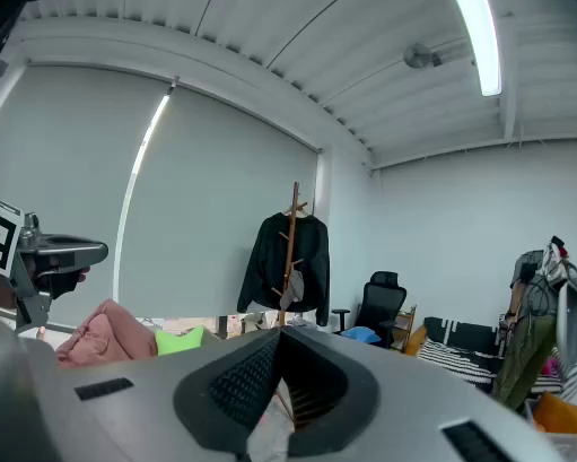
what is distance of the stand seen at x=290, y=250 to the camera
1.22m
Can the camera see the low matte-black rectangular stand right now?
No
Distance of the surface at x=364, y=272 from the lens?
2.49m
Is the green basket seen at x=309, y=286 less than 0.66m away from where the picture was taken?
I can't see the green basket here.
